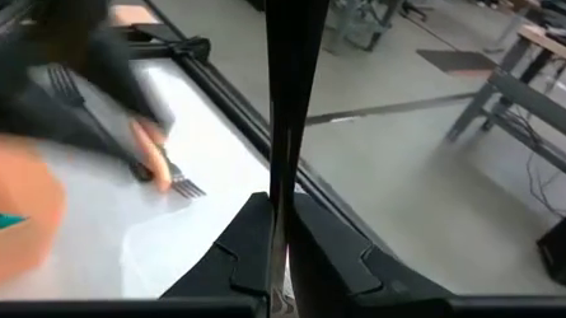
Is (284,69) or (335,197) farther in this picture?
(335,197)

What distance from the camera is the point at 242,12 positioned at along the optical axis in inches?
135.94

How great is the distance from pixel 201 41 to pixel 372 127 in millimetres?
2176

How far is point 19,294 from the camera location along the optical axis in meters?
0.296

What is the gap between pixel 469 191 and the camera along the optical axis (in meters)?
2.537

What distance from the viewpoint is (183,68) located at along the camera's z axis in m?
0.635

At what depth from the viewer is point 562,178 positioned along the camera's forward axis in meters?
2.840

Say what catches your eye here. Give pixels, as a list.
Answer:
- black fork [68,88]

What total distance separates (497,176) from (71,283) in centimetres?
295.3

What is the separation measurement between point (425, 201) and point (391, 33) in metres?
2.700

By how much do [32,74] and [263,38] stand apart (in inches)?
124.79

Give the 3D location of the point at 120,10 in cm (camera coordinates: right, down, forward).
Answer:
(-28.9, -26.3, 70.7)

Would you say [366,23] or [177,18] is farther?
[366,23]

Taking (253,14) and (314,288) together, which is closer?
(314,288)

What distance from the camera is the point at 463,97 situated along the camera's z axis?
3790mm

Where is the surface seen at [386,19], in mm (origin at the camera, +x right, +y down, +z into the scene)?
(906, -1237, 3723)

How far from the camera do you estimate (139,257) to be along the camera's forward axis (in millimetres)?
354

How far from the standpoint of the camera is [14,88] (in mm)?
143
